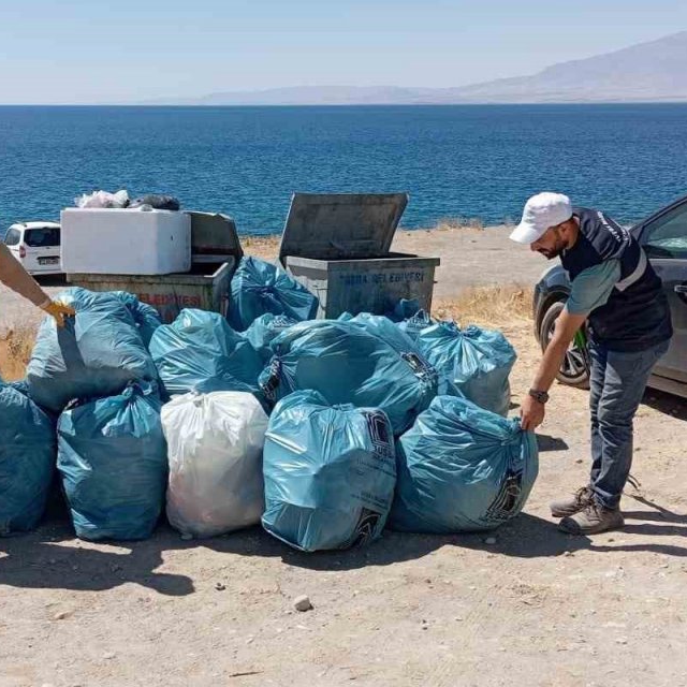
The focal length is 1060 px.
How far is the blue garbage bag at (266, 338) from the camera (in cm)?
593.0
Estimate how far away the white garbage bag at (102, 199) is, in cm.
764.6
